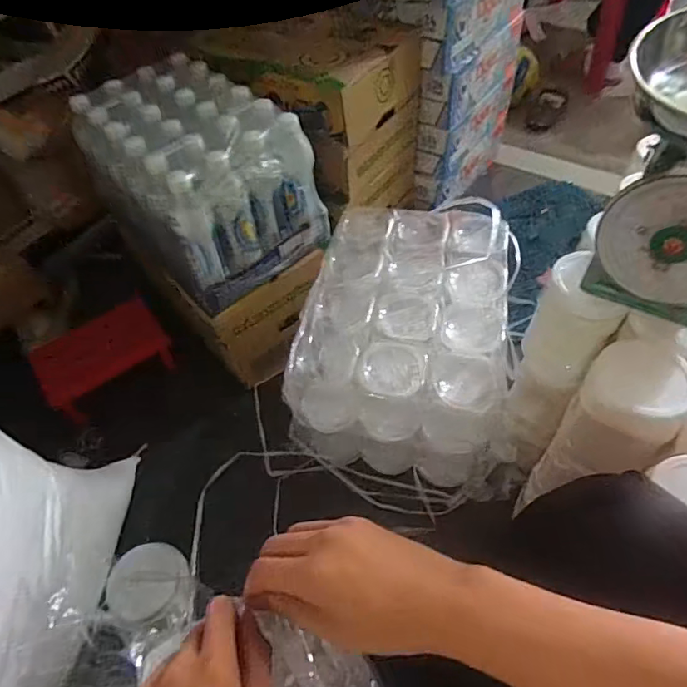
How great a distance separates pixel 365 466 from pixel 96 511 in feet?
1.38

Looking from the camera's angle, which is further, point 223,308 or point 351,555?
point 223,308

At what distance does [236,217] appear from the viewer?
2.525 ft

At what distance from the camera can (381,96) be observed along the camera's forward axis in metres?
0.92

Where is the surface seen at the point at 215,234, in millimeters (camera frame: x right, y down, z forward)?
(-193, -165, 761)

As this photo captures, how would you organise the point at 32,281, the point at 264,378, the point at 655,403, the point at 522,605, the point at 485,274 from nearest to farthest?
the point at 522,605, the point at 655,403, the point at 485,274, the point at 264,378, the point at 32,281

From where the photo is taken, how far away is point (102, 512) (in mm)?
741

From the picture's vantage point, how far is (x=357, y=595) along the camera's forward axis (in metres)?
0.32

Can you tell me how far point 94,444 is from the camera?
1012mm

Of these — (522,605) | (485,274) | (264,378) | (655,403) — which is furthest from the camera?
(264,378)

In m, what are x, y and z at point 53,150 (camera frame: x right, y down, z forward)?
(-0.653, -0.434, 1.137)

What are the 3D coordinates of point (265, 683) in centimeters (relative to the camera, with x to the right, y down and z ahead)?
(-4.9, 21.5, 31.9)

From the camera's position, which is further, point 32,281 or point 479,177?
point 479,177

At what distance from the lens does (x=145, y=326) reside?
3.703ft

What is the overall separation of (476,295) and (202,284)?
42.2cm

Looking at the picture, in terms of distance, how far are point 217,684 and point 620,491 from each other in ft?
1.04

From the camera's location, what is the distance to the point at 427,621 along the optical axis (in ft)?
1.01

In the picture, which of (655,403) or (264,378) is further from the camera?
(264,378)

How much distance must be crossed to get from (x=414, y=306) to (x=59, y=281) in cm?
86.5

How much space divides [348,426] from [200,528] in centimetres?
32.4

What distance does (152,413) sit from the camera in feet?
3.73

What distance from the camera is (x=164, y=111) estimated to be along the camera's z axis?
2.913 ft

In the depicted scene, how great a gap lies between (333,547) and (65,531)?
20.01 inches
